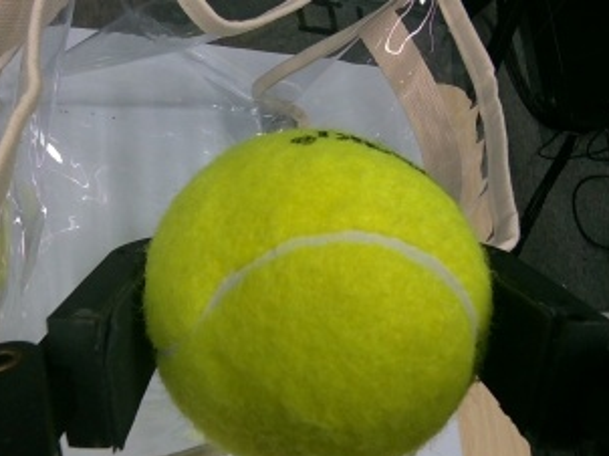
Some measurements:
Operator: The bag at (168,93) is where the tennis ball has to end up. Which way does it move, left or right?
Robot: left
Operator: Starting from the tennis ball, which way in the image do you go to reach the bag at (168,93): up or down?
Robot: up
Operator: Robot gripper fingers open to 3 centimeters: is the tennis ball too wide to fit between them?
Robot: yes
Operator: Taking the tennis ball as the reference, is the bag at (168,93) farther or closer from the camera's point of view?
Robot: farther
